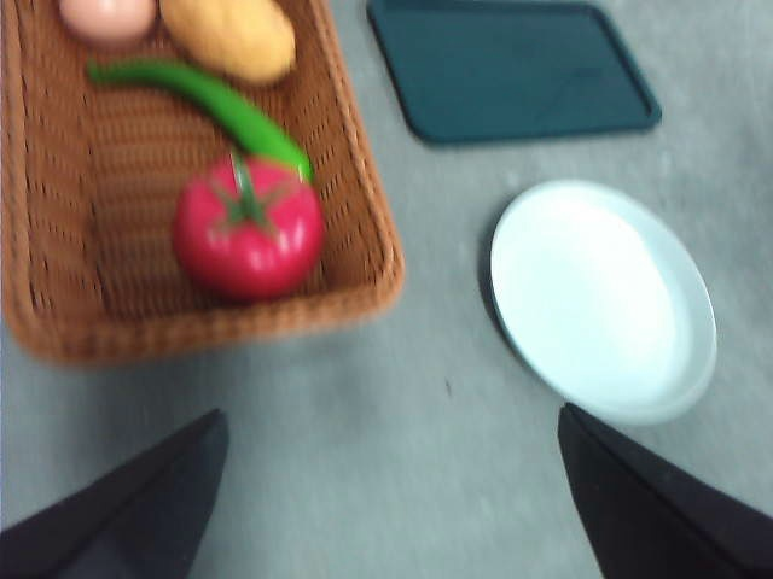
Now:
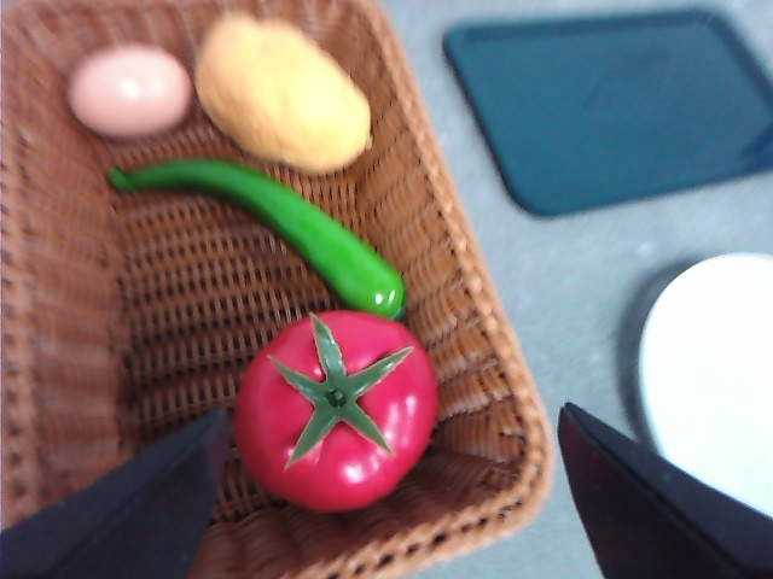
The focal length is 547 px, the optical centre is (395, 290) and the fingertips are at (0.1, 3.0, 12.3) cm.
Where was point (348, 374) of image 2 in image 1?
[256, 193]
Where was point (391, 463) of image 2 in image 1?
[285, 262]
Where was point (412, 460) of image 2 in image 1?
[302, 266]
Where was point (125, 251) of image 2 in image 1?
[96, 130]
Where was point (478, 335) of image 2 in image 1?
[361, 200]
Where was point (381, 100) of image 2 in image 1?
[305, 32]
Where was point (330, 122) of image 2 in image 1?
[262, 38]
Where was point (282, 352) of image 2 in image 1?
[209, 180]
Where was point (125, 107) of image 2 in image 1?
[101, 16]
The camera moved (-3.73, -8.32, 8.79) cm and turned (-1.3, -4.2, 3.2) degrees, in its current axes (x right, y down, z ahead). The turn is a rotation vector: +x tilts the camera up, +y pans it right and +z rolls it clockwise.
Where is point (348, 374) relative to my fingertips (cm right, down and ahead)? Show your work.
Same point in image 1: (256, 193)
Lens distortion: small
With the camera's turn undone = (256, 193) rotated by (1.3, 4.2, -3.2) degrees = (292, 189)
Shift in y = 189 − 374 = -185 px
Pixels from centre = 189 − 290 = -101 px
Depth = (focal length × move down − pixels from centre × move ahead) ÷ shift = (547 × (-8.32) − (-101) × 8.79) ÷ (-185) = (-4551.04 − (-887.79)) ÷ (-185) = -3663.25 ÷ (-185) = 19.8 cm
Right of the camera = (x − centre x) × depth ÷ focal length = (348 − 395) × 19.8 ÷ 547 = -1.7 cm
Down from the camera = (y − centre y) × depth ÷ focal length = (374 − 290) × 19.8 ÷ 547 = 3.0 cm
From the fingertips = (right, down, depth) − fingertips = (-1.7, 3.0, 19.8) − (0.1, 3.0, 12.3) = (-1.8, 0.0, 7.5) cm
Between the fingers? no
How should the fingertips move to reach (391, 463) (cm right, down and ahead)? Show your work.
Same point in image 1: (285, 262)
Lens distortion: small
With the camera's turn undone = (285, 262) rotated by (1.3, 4.2, -3.2) degrees = (324, 255)
Shift in y = 255 − 463 = -208 px
Pixels from centre = 255 − 290 = -35 px
Depth = (focal length × move down − pixels from centre × move ahead) ÷ shift = (547 × (-8.32) − (-35) × 8.79) ÷ (-208) = (-4551.04 − (-307.65)) ÷ (-208) = -4243.39 ÷ (-208) = 20.4 cm
Right of the camera = (x − centre x) × depth ÷ focal length = (391 − 395) × 20.4 ÷ 547 = -0.1 cm
Down from the camera = (y − centre y) × depth ÷ focal length = (463 − 290) × 20.4 ÷ 547 = 6.5 cm
From the fingertips = (right, down, depth) − fingertips = (-0.1, 6.5, 20.4) − (0.1, 3.0, 12.3) = (-0.2, 3.5, 8.1) cm
Between the fingers? no
